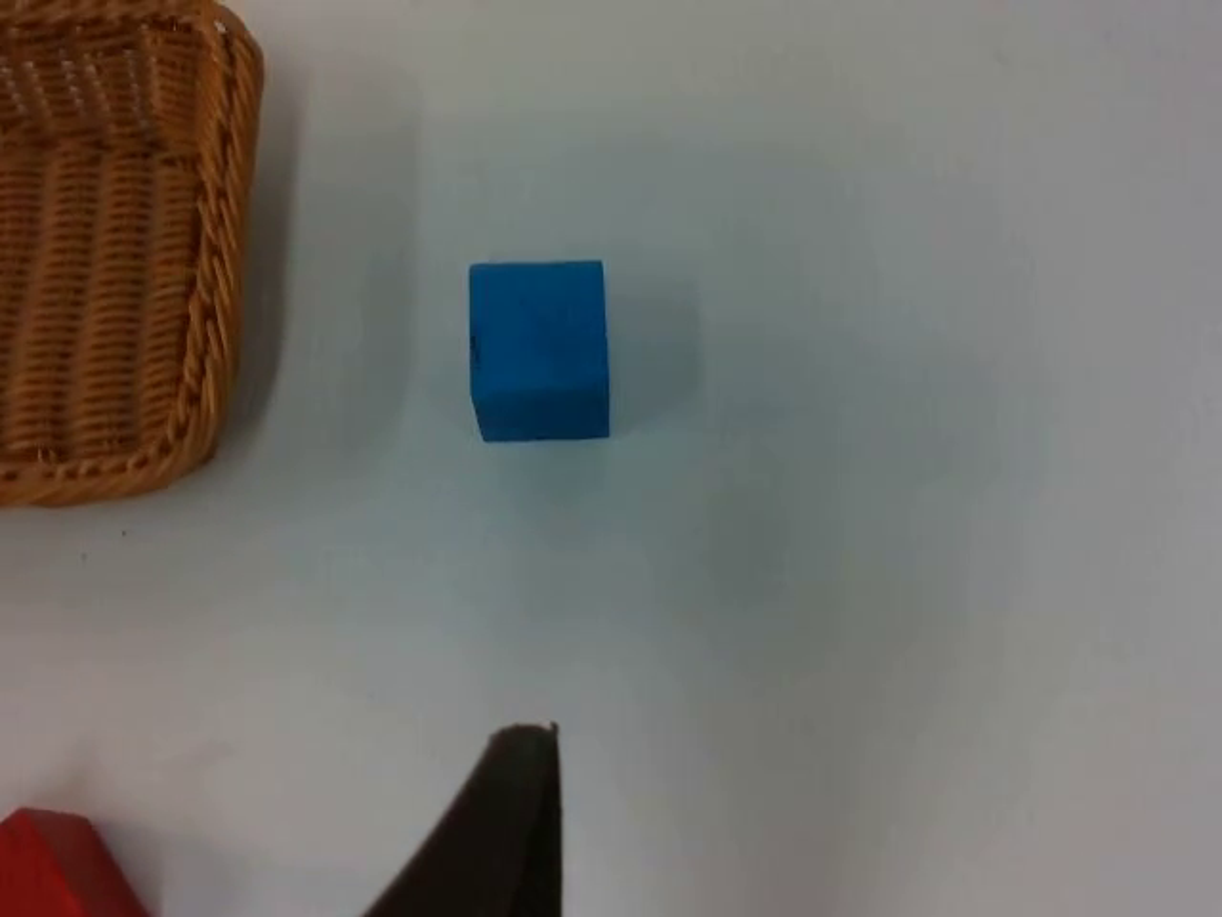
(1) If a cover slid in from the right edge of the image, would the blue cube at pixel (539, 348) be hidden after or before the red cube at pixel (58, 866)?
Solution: Before.
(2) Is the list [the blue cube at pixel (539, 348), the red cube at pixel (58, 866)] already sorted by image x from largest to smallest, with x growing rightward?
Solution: Yes.
